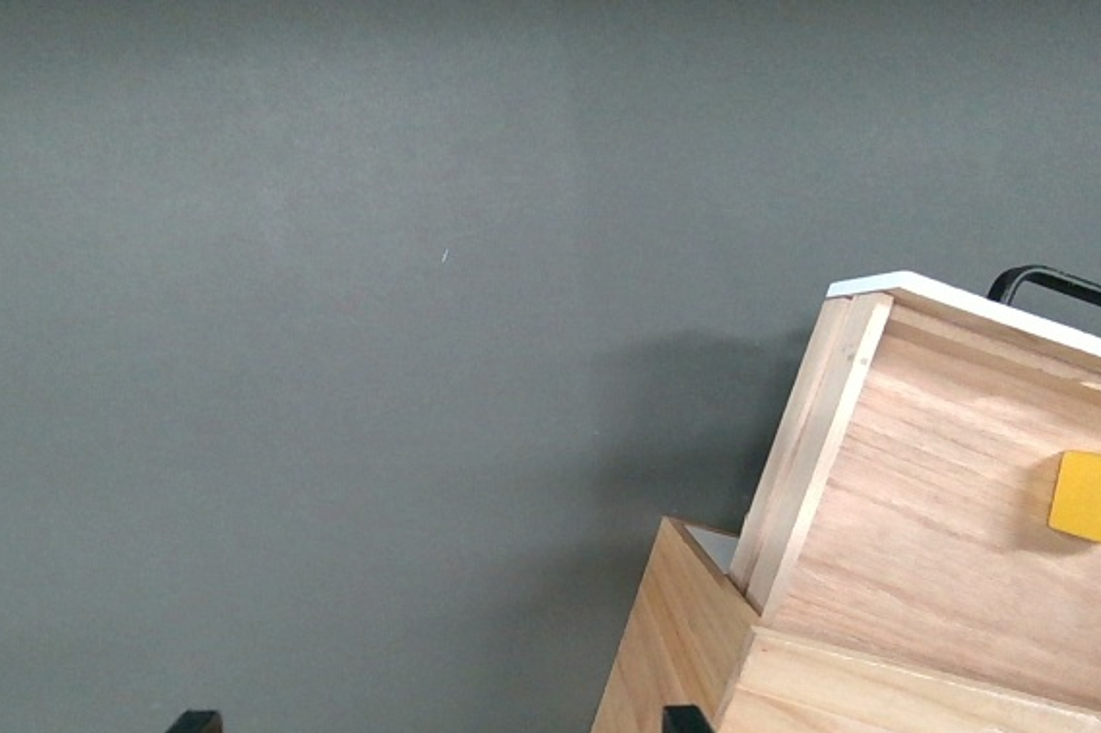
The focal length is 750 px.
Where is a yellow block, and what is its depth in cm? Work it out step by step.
Position in the image: (1080, 499)
Endpoints: (1078, 452), (1078, 536)
Apparent size = 536 − 452 = 84 px
True size ≈ 5.1 cm
Depth = focal length × true size ÷ apparent size = 750 × 5.1 ÷ 84 = 45.5 cm
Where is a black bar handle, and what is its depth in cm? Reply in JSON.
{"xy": [1080, 289], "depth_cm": 41.2}
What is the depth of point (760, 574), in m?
0.423
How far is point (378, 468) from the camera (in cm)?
57.3
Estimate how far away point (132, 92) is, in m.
0.507
